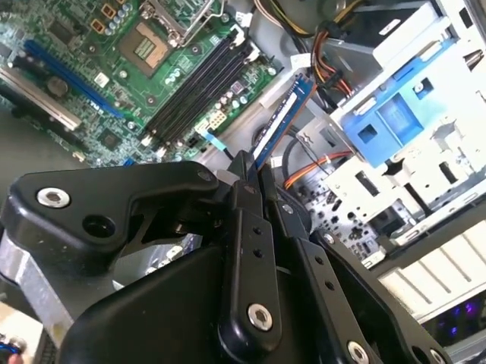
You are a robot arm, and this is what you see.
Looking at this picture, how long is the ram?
4.7 cm.
